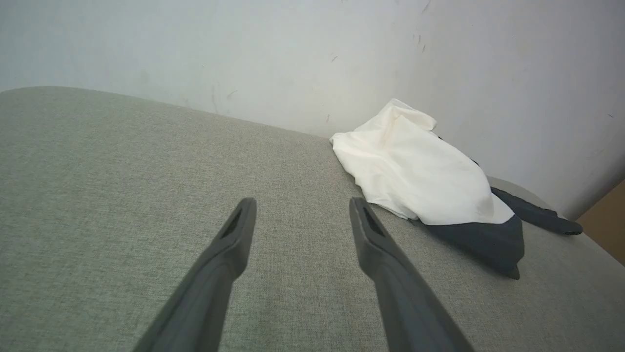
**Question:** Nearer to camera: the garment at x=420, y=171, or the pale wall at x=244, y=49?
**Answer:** the garment

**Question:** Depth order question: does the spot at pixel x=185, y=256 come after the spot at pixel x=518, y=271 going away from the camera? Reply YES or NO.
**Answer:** NO

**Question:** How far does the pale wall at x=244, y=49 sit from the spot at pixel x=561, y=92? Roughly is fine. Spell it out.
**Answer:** thirty-one inches

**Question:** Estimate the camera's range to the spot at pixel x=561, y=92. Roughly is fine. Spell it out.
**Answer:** twenty-three inches

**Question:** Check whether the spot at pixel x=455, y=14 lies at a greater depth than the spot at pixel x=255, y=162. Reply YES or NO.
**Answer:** YES

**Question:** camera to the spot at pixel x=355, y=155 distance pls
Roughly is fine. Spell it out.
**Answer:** thirteen inches

